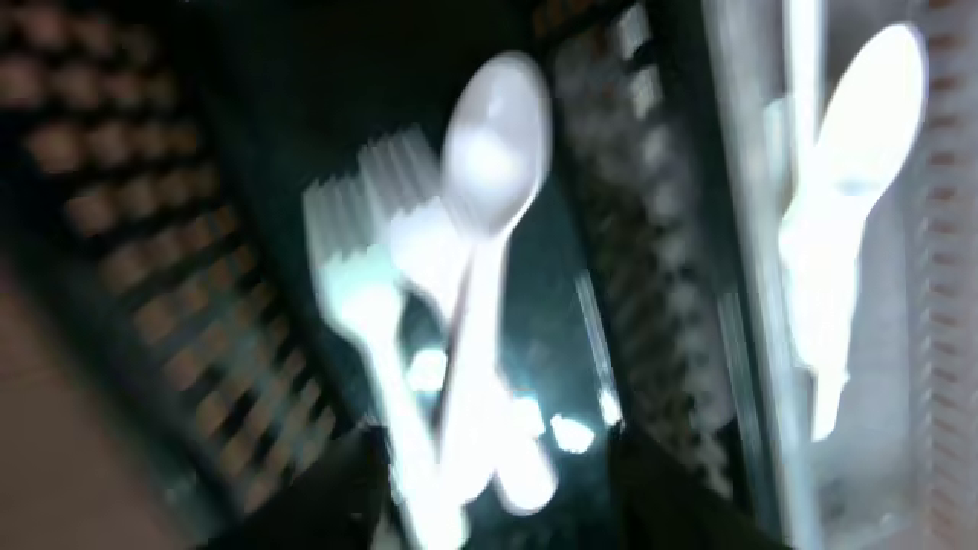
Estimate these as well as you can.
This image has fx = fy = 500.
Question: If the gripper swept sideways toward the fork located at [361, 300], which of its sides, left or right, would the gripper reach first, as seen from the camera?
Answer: Right

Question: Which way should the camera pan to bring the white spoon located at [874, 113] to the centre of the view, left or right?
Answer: Right

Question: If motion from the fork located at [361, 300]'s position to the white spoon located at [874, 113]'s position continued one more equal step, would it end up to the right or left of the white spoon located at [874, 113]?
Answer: Right

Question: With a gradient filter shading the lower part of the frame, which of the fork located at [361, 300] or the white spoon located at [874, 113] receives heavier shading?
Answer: The fork

